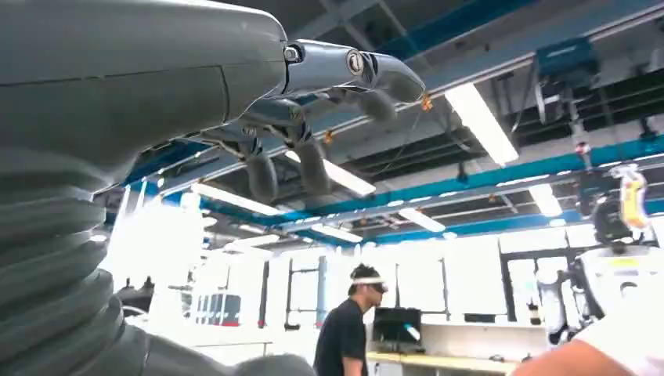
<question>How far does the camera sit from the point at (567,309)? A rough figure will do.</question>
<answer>~1.4 m</answer>
